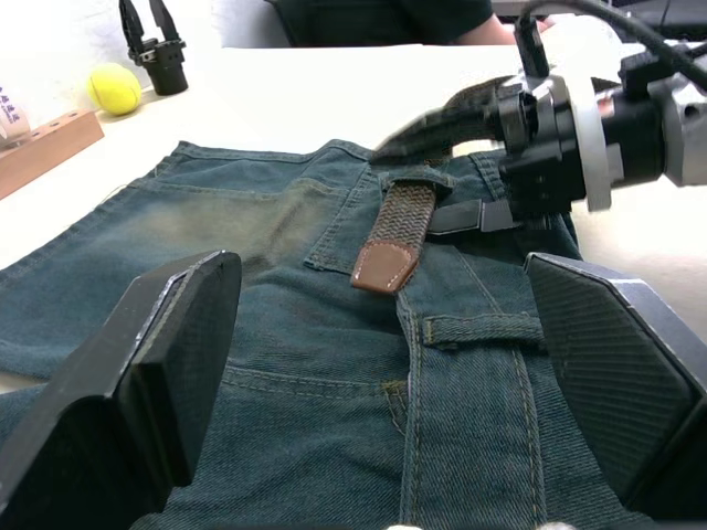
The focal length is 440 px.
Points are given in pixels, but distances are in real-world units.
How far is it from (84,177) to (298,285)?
0.342m

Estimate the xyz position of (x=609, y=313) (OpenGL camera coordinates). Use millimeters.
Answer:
(43, -8, -72)

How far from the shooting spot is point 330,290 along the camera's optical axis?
25.8 cm

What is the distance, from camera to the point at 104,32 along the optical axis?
0.626 m

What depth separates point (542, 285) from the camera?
0.096 m

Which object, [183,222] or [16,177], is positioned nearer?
[183,222]

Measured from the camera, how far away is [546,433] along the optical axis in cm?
16.9

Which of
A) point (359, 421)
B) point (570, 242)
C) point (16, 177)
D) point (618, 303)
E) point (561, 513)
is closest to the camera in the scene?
point (618, 303)

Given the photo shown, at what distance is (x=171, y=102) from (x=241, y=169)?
31.6 cm

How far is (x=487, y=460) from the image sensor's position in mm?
165

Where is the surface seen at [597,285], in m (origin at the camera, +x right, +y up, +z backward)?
(0.043, -0.004, -0.075)

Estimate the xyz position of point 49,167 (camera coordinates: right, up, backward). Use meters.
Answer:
(-0.349, 0.111, -0.493)

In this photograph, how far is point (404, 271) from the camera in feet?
0.804

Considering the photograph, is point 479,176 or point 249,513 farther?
point 479,176

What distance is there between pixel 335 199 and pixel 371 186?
31mm

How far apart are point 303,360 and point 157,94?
62.1 cm

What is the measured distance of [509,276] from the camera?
243mm

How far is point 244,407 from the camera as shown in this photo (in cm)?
19.9

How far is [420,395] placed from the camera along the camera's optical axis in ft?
0.614

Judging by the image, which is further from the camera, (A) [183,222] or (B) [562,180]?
(A) [183,222]

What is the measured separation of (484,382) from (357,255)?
0.396ft

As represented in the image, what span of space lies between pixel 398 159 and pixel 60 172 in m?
0.418

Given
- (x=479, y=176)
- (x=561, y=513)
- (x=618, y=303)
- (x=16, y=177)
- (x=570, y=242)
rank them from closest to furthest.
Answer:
(x=618, y=303), (x=561, y=513), (x=570, y=242), (x=479, y=176), (x=16, y=177)
